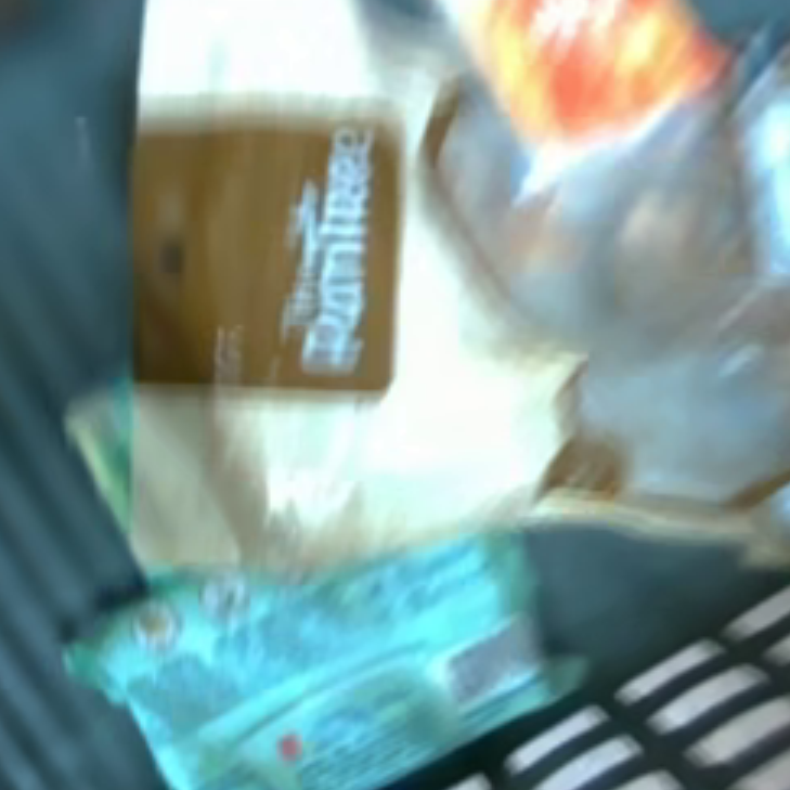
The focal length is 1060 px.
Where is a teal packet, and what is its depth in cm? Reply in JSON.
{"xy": [300, 687], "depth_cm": 27.7}
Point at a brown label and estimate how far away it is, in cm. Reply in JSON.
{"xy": [264, 199], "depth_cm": 24.9}
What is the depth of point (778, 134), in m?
0.27
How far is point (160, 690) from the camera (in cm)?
26.8
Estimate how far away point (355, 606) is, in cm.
27.7
